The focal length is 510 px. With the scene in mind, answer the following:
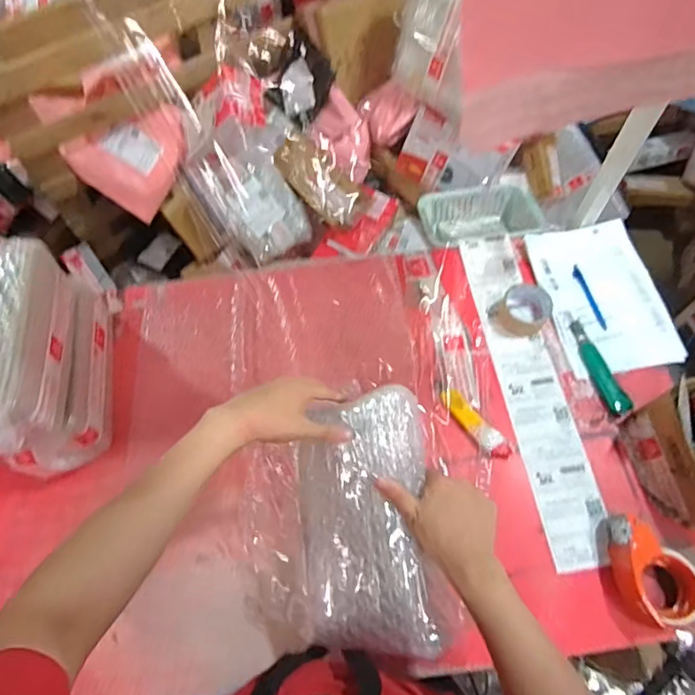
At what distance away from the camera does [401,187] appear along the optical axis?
4.904ft

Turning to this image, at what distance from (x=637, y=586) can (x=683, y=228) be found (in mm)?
1836

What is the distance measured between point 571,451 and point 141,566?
670 millimetres

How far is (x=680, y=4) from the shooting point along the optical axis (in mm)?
385

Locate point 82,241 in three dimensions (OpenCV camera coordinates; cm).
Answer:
(-97.8, -39.2, 189.5)

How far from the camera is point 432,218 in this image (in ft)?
3.759

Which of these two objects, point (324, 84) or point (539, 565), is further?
point (324, 84)

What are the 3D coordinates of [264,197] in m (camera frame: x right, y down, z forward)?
(-0.228, -0.413, 1.408)

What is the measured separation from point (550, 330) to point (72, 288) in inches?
32.61

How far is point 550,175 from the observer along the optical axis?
161.2 centimetres

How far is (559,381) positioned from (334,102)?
3.454ft

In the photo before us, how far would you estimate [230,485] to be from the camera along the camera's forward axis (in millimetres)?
844

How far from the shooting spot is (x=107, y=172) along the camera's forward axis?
1584 mm

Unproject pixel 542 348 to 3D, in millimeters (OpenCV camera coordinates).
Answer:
(355, 2, 934)

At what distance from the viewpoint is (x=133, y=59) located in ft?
4.603

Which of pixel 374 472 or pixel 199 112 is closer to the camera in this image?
pixel 374 472

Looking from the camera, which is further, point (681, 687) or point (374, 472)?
point (681, 687)

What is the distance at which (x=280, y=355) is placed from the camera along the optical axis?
94.6cm

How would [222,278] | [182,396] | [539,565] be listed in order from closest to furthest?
[539,565] → [182,396] → [222,278]

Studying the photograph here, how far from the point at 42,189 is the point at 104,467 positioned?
110.1 centimetres

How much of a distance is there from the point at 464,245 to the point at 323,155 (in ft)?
2.107

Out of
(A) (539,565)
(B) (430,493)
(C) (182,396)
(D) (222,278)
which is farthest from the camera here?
(D) (222,278)

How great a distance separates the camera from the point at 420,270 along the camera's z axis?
1.010 metres
